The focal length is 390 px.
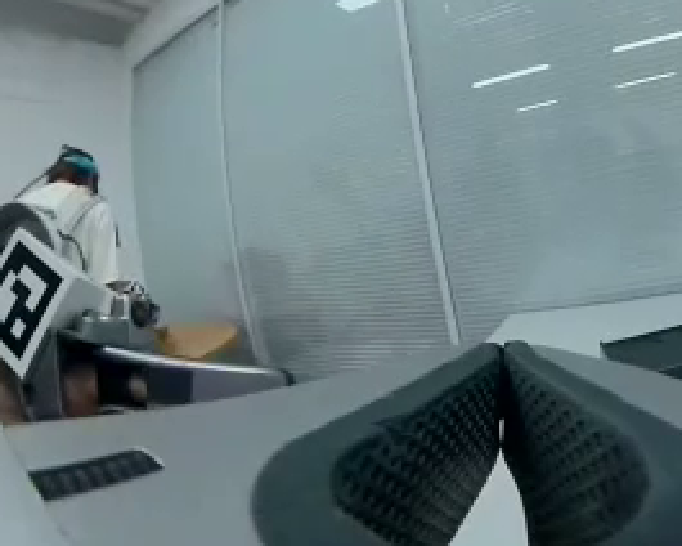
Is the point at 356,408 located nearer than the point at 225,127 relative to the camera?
Yes

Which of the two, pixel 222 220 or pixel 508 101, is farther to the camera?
pixel 222 220

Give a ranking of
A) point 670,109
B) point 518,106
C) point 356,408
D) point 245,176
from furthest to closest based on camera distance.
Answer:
point 245,176 → point 518,106 → point 670,109 → point 356,408

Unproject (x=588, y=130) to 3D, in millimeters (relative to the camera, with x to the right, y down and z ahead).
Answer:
(739, -415, 971)

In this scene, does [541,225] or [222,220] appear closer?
[541,225]

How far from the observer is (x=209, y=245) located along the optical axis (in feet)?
7.68

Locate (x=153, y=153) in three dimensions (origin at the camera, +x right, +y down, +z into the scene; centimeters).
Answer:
(-129.9, -71.9, 266.2)

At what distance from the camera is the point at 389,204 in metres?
1.51

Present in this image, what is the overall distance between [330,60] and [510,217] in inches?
40.67

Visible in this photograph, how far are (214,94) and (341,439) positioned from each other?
238.2cm

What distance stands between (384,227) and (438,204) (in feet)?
0.84

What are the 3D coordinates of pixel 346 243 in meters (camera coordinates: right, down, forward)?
(0.019, -0.120, 1.688)

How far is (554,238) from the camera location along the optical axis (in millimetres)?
1127

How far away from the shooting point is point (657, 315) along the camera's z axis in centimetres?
82.7

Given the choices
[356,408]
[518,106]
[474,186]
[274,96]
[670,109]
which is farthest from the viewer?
[274,96]

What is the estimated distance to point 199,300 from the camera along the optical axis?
8.265 ft

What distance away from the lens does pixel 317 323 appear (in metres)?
1.90

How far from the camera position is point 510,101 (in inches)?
43.79

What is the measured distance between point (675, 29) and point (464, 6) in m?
0.76

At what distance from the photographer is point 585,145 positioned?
989 mm

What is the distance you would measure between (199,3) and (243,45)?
0.63 m

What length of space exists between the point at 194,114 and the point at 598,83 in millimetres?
2183

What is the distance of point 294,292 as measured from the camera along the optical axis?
1953mm
